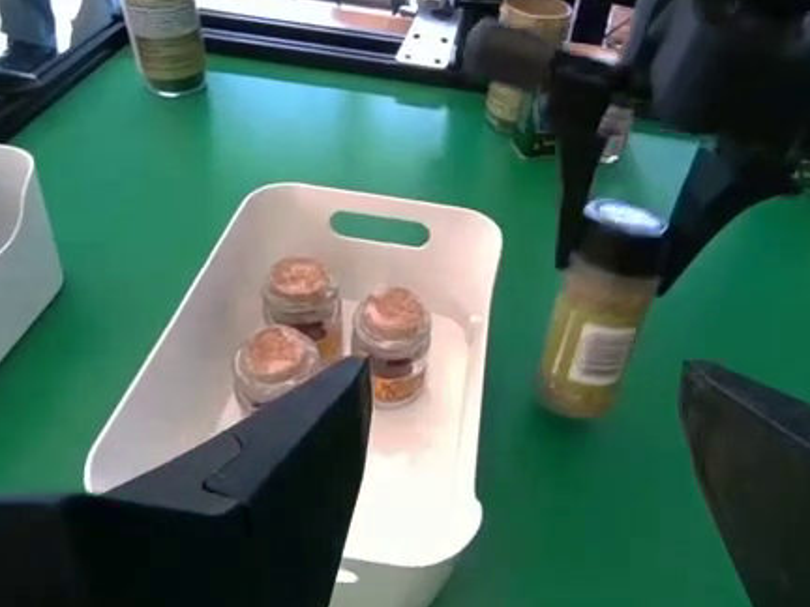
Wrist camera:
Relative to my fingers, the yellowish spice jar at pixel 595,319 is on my right.
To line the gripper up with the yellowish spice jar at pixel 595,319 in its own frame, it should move 54 mm to the right and 57 mm down.
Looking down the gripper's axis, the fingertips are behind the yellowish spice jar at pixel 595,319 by 162 mm.
